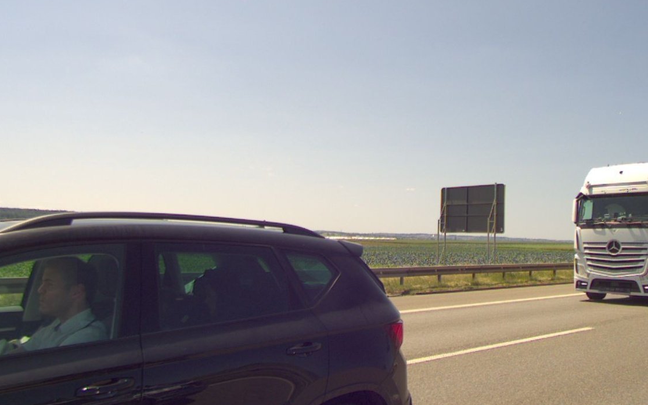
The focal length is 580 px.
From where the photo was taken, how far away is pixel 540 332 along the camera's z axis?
980 centimetres

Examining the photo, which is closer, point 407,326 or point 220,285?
point 220,285

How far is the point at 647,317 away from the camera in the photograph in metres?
11.8

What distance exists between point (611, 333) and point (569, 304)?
5.18m

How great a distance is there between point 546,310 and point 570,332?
11.9 feet

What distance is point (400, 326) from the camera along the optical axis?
1030cm

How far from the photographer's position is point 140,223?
3.63 meters

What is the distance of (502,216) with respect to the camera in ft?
79.2

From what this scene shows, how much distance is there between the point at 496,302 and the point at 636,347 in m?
6.59

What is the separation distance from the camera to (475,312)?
12526 mm

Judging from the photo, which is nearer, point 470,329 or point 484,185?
point 470,329

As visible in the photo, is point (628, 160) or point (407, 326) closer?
point (407, 326)

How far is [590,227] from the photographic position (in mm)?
16330

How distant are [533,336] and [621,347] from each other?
1.31m

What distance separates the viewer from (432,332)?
9682mm

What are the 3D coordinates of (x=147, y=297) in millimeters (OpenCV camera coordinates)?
(-737, 385, 2386)

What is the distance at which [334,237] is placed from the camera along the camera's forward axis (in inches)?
126

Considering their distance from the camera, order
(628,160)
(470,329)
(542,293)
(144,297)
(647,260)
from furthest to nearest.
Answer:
1. (542,293)
2. (628,160)
3. (647,260)
4. (470,329)
5. (144,297)

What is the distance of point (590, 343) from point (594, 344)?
0.32ft

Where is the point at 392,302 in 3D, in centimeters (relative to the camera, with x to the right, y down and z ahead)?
(178, 249, 1474)

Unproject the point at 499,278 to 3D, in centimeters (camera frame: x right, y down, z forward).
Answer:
(680, 283, 2212)

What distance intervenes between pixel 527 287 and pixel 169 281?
19.5 metres

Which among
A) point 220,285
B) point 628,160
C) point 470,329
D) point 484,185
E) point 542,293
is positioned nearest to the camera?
point 220,285
